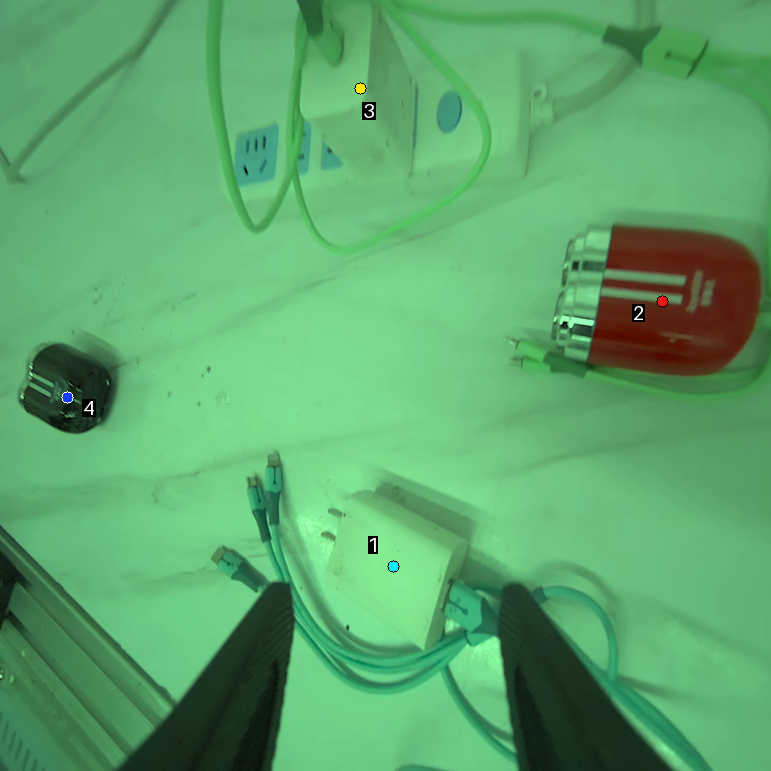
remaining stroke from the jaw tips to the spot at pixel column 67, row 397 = 216 mm.
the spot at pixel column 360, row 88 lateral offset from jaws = Left 16 mm.
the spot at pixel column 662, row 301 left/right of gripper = Right.
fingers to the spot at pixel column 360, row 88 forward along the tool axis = 138 mm.
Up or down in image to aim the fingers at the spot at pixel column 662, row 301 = Up.
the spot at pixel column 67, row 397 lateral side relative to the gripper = Left.
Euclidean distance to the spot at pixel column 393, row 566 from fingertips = 117 mm.
